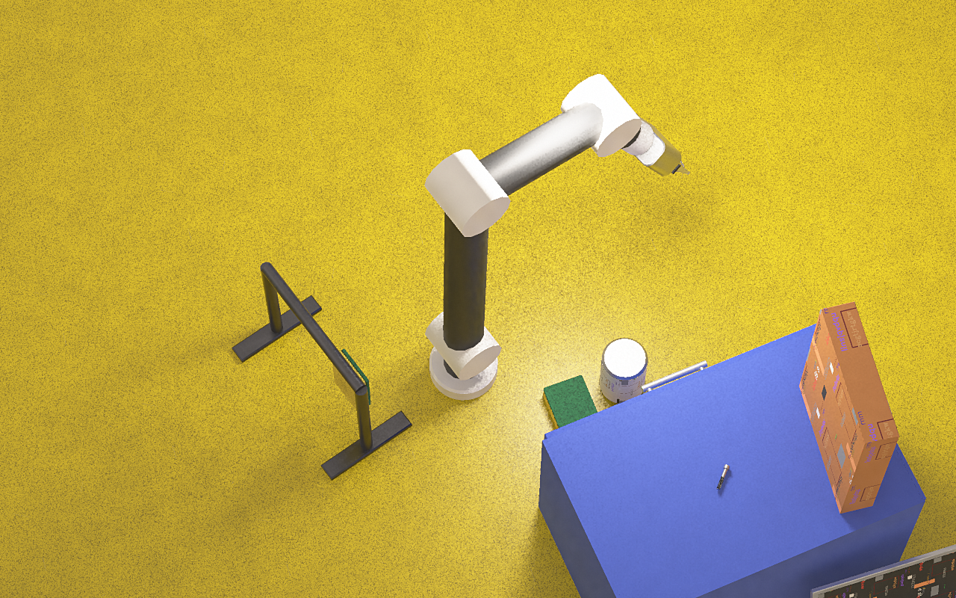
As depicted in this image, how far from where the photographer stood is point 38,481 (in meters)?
4.445

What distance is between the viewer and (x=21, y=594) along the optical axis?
14.329ft

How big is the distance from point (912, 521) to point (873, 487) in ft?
0.613

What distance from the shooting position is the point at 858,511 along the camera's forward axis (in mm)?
4109

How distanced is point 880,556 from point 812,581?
0.120 meters

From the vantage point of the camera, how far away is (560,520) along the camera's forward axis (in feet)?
14.014

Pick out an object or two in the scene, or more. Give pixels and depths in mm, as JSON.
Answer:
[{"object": "can", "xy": [623, 369], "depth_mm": 4403}]

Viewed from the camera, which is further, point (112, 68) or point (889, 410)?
point (112, 68)

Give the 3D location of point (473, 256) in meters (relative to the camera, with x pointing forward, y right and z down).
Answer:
(4.060, -0.006, -0.062)

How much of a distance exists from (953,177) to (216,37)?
1.287 m

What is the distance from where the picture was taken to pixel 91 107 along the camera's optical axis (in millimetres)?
4720

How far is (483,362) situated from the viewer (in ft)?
14.471

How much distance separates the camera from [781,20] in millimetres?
4787

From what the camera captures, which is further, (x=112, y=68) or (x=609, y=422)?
(x=112, y=68)

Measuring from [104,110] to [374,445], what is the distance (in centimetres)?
77.8

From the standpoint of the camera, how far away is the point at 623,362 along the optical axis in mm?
4408

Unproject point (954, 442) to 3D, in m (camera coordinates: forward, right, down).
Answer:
(4.469, 0.774, 0.233)

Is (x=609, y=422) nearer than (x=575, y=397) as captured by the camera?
Yes
